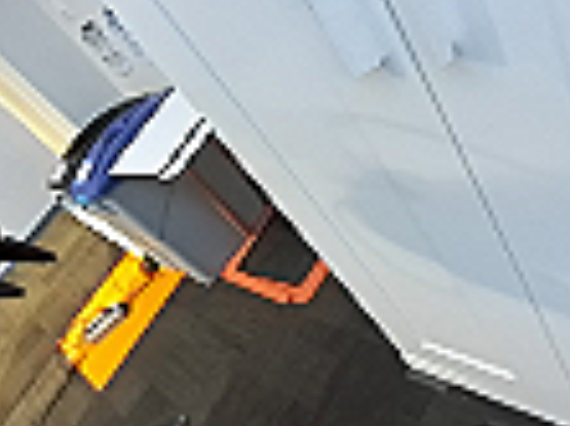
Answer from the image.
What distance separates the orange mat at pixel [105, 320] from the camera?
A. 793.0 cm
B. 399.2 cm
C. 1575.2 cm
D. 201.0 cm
D
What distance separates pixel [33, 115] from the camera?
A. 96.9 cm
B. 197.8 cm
B
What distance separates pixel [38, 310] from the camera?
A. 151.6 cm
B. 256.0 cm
B
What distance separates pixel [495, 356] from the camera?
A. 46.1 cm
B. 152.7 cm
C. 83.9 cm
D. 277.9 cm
C
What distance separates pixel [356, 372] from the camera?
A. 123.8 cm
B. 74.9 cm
A
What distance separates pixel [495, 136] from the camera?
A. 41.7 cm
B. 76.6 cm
A
